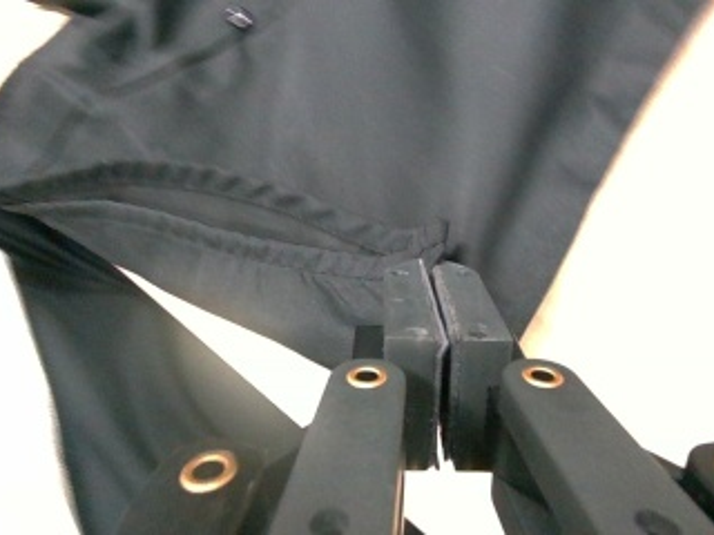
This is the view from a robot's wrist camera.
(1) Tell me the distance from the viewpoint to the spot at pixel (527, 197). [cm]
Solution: Roughly 19.4 centimeters.
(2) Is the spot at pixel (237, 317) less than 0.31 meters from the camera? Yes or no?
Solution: yes
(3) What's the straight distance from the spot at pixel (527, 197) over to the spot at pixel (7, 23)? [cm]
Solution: About 32.8 centimeters, straight-line.
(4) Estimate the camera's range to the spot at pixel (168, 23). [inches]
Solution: That's 10.3 inches.
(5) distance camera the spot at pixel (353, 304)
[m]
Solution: Estimated at 0.204 meters.
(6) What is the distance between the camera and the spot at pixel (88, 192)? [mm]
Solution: I'd say 253 millimeters.
